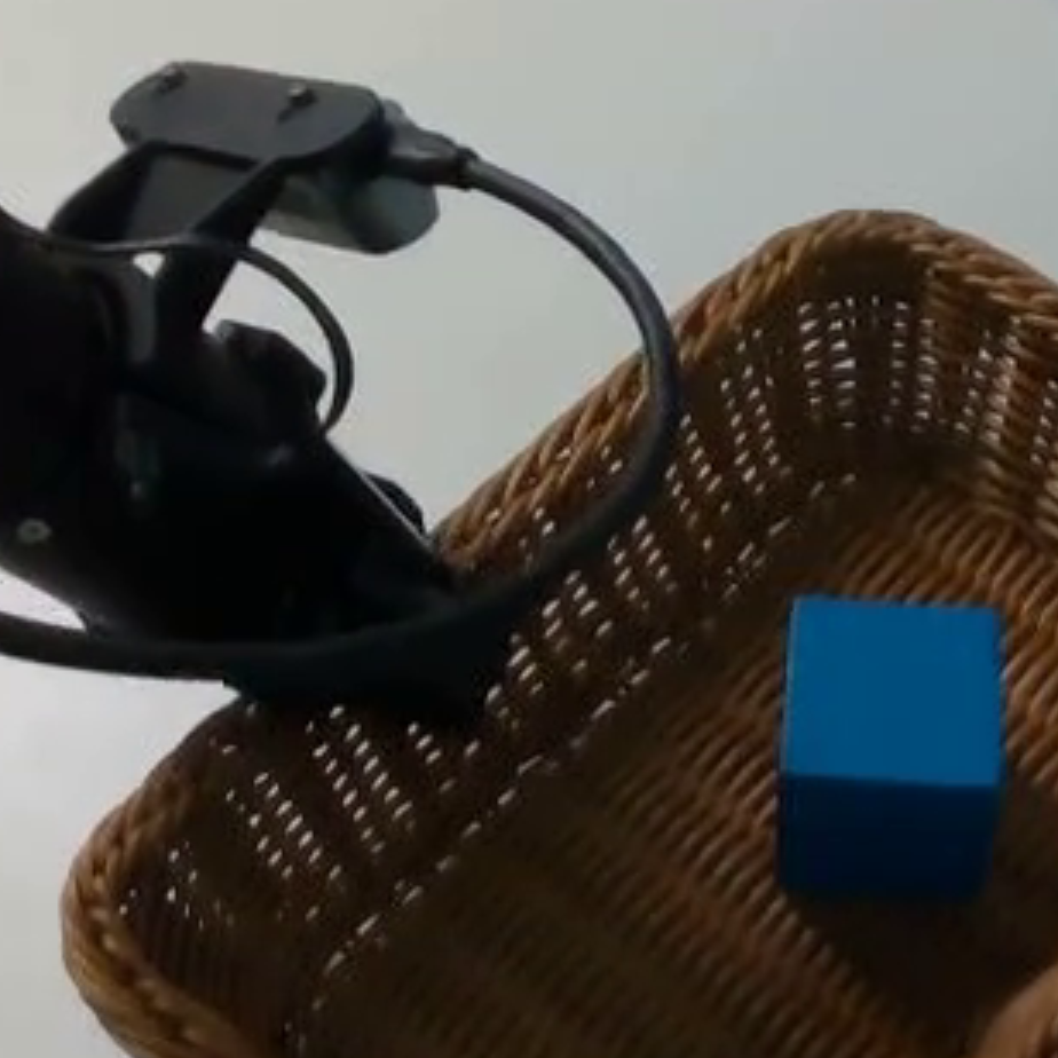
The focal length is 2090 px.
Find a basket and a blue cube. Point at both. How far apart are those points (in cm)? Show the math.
Basket: pixel (407, 956), depth ≈ 50.8 cm
Blue cube: pixel (894, 699), depth ≈ 47.6 cm
Gap in the image plane ≈ 13.1 cm
Depth gap = 50.8 − 47.6 = 3.2 cm
Total distance = √(gap in the image plane² + depth gap²) = √(13.1² + 3.2²) = 13.5 cm
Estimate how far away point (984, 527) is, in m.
0.579
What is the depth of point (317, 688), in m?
0.488
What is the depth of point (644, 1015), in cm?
49.5
